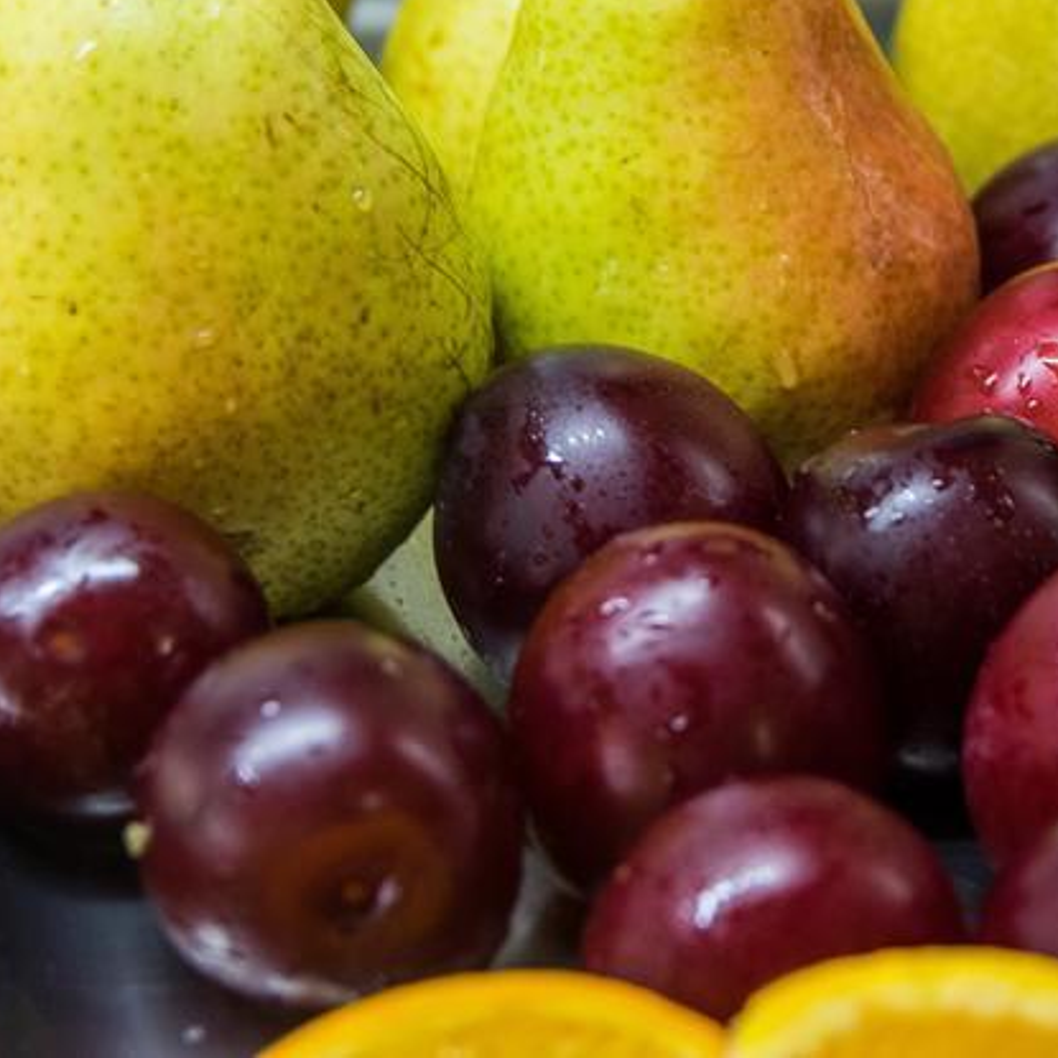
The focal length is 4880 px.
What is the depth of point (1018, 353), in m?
0.73
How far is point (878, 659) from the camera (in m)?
0.68
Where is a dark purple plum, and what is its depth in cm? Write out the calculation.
Location: (330, 819)
Edges: (141, 806), (521, 829)
Span in pixels = sqrt((521 - 141)^2 + (829 - 806)^2) = 381 px
Actual span: about 4.9 cm
Distance from the camera = focal length * actual span / span in pixels = 4880 * 4.9 / 381 = 62.8 cm
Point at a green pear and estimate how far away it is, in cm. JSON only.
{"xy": [715, 144], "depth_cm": 73.7}
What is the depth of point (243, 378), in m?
0.70
